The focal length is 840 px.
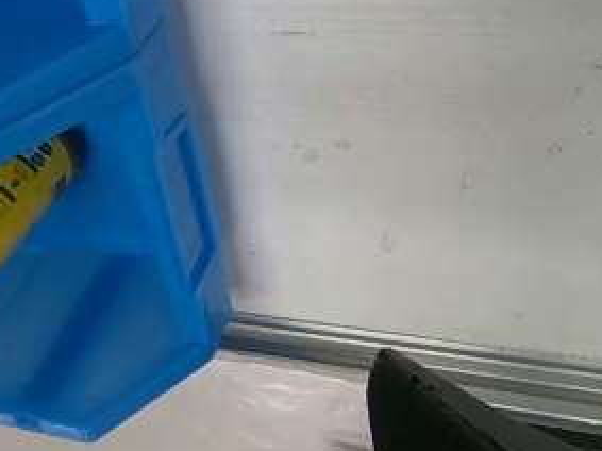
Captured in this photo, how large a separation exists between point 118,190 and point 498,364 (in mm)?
200

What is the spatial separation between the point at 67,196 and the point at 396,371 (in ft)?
1.01

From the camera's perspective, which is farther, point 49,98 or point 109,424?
point 109,424

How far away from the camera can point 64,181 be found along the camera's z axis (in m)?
0.37

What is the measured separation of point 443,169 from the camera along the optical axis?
1.151ft

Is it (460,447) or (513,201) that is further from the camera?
(513,201)

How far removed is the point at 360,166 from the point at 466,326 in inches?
3.81

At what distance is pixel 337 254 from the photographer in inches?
15.49

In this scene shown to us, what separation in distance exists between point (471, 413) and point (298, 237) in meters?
0.28

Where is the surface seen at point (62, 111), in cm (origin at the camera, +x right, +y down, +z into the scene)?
(-8.0, -3.8, 27.3)

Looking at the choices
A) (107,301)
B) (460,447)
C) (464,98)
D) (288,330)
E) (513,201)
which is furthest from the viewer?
(288,330)

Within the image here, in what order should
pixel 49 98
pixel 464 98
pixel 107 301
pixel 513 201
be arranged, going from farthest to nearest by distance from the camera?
pixel 107 301 > pixel 513 201 > pixel 464 98 > pixel 49 98

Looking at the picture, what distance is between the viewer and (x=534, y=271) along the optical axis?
1.219 ft

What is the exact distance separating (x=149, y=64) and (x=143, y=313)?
13.8cm

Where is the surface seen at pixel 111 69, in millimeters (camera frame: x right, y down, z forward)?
(-65, -54, 282)

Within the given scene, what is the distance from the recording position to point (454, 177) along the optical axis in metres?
0.35

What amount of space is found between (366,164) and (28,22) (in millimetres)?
149

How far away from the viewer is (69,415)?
1.131 ft

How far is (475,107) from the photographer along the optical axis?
1.084 ft

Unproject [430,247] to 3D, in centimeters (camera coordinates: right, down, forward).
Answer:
(5.5, 1.0, 37.7)

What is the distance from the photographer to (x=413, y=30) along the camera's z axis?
31.7 centimetres

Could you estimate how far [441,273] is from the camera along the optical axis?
1.263ft
